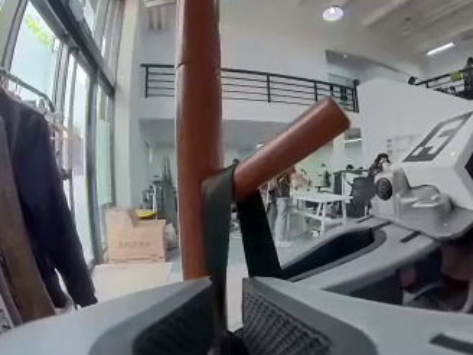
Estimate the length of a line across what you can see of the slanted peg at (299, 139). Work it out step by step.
True size ≈ 6.6 cm
Opposite edges: (234, 189), (341, 108)
Apparent size = √((341 - 234)² + (189 - 108)²) = 134 px
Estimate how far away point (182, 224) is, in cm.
13.3
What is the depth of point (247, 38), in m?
4.692
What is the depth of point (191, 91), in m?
0.134
